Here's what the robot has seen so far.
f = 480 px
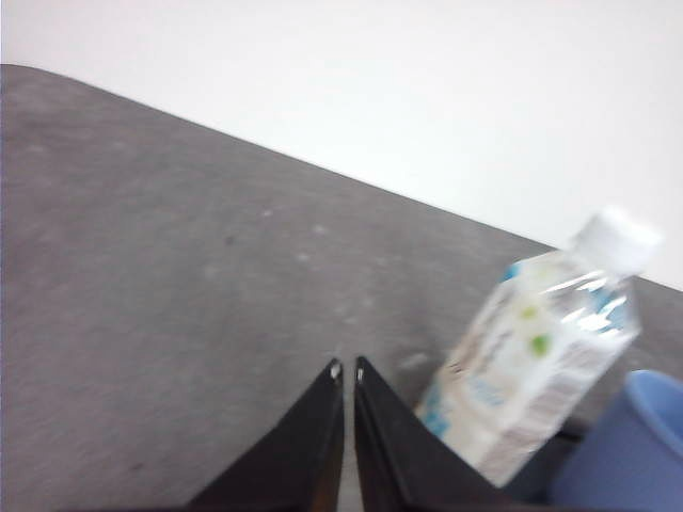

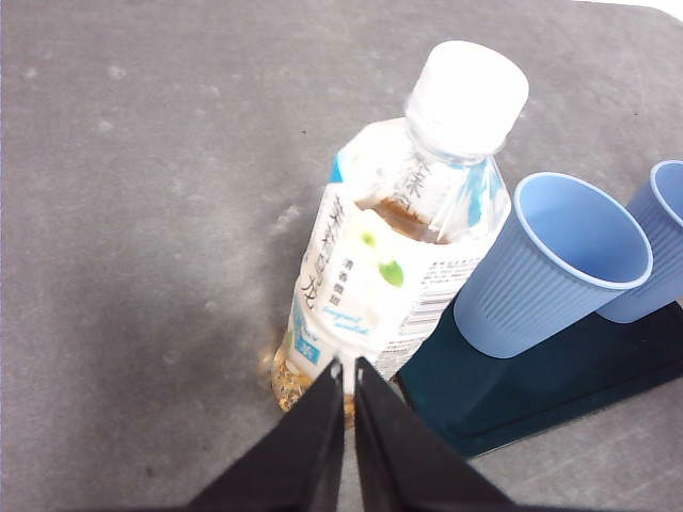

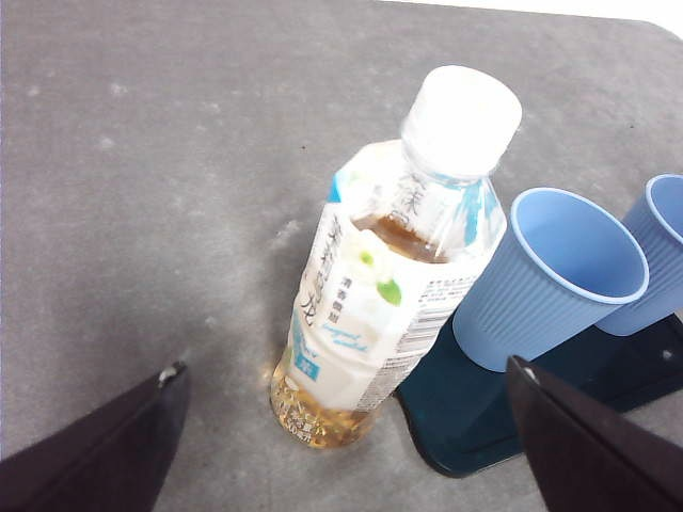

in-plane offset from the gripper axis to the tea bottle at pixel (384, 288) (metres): 0.01 to the right; 0.00 up
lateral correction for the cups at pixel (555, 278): right
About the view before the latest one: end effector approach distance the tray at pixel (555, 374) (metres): 0.18
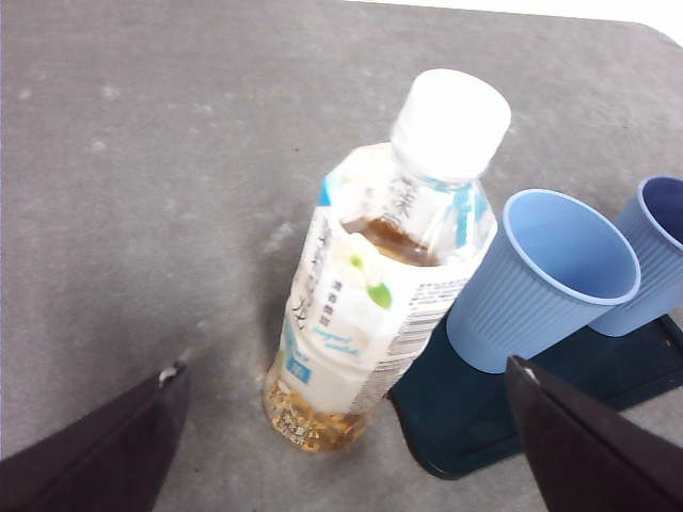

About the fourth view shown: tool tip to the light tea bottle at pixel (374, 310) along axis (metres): 0.05
